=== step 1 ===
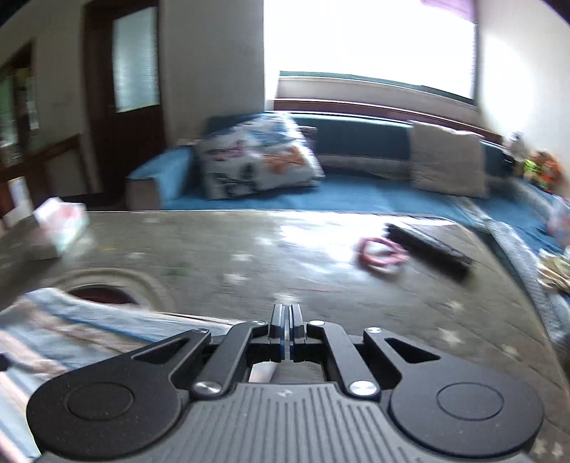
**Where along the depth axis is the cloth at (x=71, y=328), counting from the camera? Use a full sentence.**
The camera depth at the cloth at (x=71, y=328) is 236mm.

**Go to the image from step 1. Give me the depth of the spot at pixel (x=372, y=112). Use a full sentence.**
Looking through the camera, the spot at pixel (x=372, y=112) is about 1779mm away.

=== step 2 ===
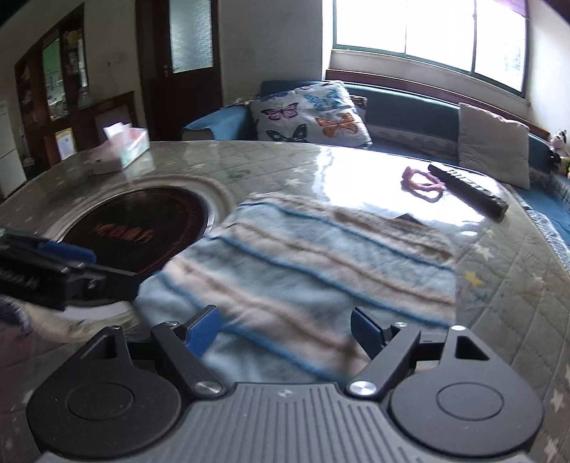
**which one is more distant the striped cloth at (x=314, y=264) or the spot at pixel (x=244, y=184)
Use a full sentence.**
Of the striped cloth at (x=314, y=264) and the spot at pixel (x=244, y=184), the one farther from the camera is the spot at pixel (x=244, y=184).

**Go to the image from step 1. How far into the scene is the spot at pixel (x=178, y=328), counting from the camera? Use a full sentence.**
The camera's distance to the spot at pixel (x=178, y=328) comes out to 250mm.

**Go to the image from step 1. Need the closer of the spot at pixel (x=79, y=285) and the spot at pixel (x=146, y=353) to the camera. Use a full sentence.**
Looking at the spot at pixel (x=79, y=285) and the spot at pixel (x=146, y=353), the camera sits closer to the spot at pixel (x=146, y=353).

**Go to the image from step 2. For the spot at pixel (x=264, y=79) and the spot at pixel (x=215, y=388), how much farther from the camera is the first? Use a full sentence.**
The additional distance from the camera to the spot at pixel (x=264, y=79), beyond the spot at pixel (x=215, y=388), is 1612mm.

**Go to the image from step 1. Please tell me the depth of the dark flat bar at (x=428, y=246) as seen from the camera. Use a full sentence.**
The distance from the camera to the dark flat bar at (x=428, y=246) is 349mm.

